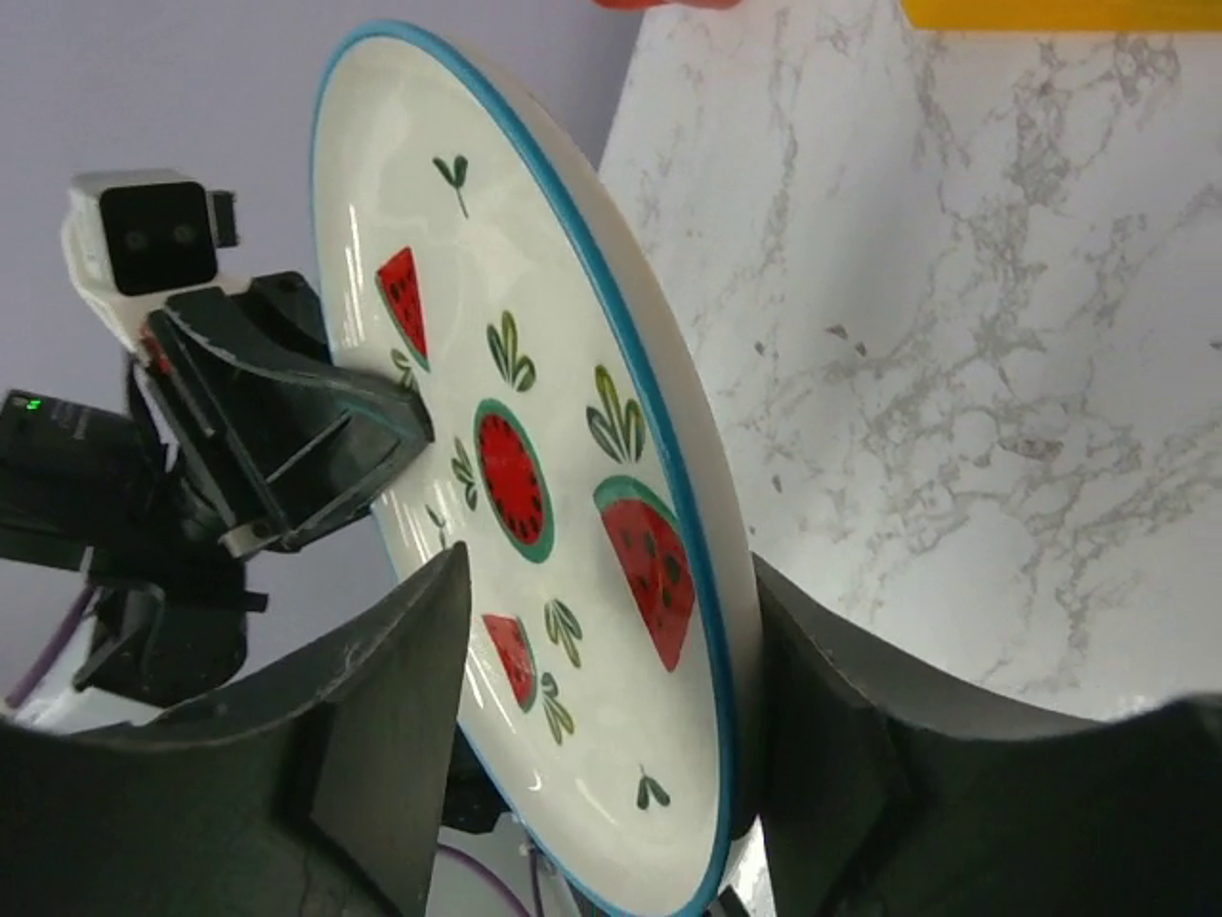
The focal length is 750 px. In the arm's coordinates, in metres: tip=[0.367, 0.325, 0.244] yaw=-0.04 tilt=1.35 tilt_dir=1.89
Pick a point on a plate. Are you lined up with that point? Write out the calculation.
Plate: pixel (485, 277)
Where the gripper would land if lowered straight down: (611, 565)
Error right in the picture ≈ -0.011 m
Error up in the picture ≈ 0.063 m
Picture right, in the arm's axes = (cos(yaw), sin(yaw)) = (cos(-0.04), sin(-0.04)) = (0.999, -0.040)
Picture up, in the arm's axes = (-sin(yaw), cos(yaw)) = (0.040, 0.999)
Move = error right · picture right + error up · picture up = -0.011 · (0.999, -0.040) + 0.063 · (0.040, 0.999) = (-0.008, 0.063) m
New position = tip + move = (0.367, 0.325) + (-0.008, 0.063) = (0.359, 0.388) m
Length of the move = √((-0.008)² + 0.063²) = 0.064 m
Lined up (within 0.02 m)? 0.064 ≥ 0.02, so no
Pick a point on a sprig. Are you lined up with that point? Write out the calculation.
Sprig: pixel (516, 367)
Where the gripper would land if lowered straight down: (611, 565)
Error right in the picture ≈ -0.012 m
Error up in the picture ≈ 0.044 m
Picture right, in the arm's axes = (cos(yaw), sin(yaw)) = (cos(-0.04), sin(-0.04)) = (0.999, -0.040)
Picture up, in the arm's axes = (-sin(yaw), cos(yaw)) = (0.040, 0.999)
Move = error right · picture right + error up · picture up = -0.012 · (0.999, -0.040) + 0.044 · (0.040, 0.999) = (-0.010, 0.044) m
New position = tip + move = (0.367, 0.325) + (-0.010, 0.044) = (0.357, 0.369) m
Length of the move = √((-0.010)² + 0.044²) = 0.045 m
Lined up (within 0.02 m)? 0.045 ≥ 0.02, so no
